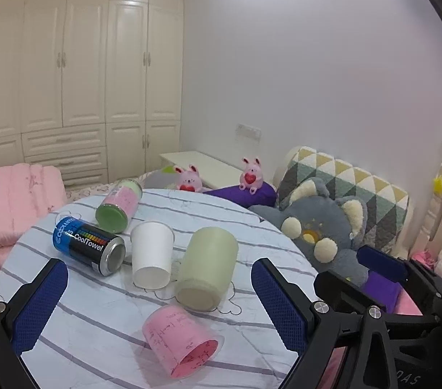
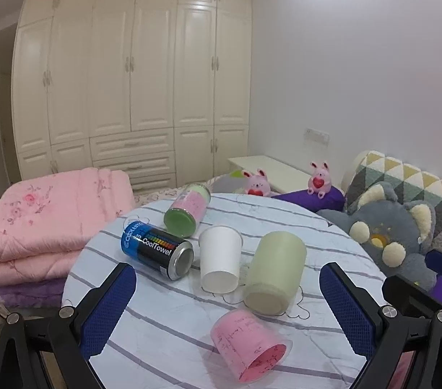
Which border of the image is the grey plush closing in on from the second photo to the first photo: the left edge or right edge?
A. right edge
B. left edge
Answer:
B
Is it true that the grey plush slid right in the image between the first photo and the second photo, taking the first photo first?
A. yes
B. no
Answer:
A
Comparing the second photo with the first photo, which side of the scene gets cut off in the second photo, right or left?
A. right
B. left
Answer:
A
